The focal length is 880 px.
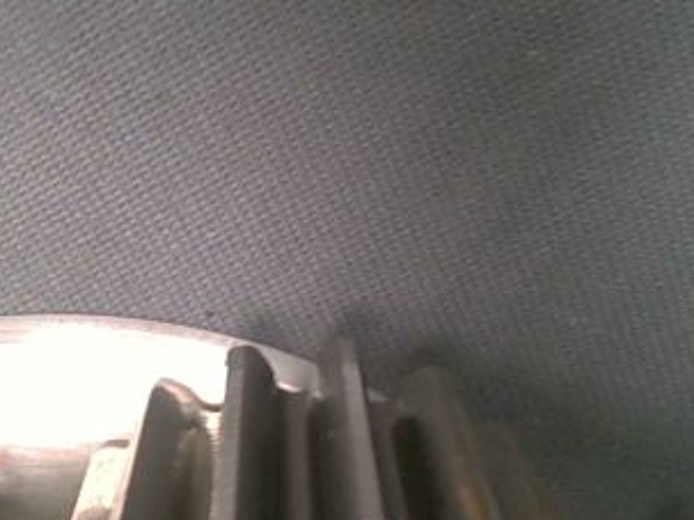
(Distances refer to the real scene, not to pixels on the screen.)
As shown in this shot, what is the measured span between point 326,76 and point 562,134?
2.5 cm

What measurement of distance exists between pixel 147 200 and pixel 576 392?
0.05m

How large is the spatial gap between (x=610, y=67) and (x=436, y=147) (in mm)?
19

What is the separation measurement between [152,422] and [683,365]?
6.0 centimetres

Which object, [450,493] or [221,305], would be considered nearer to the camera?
[450,493]

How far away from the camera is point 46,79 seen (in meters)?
0.09

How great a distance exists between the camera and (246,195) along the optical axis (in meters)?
0.09

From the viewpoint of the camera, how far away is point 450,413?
0.282 feet

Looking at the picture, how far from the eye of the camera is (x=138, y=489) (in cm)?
7.6

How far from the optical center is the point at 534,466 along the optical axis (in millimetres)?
107

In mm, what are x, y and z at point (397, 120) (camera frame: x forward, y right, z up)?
(90, 5, 14)

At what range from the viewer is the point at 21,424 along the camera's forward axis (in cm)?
9.3

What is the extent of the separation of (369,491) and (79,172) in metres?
0.04

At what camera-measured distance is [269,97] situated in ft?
0.29

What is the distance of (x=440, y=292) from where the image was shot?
9.7cm

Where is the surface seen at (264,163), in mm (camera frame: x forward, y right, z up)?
(91, -9, 10)

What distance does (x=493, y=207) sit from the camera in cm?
9.4

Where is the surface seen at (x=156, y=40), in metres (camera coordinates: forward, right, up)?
(0.085, -0.019, 0.021)

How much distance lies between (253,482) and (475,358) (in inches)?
1.43
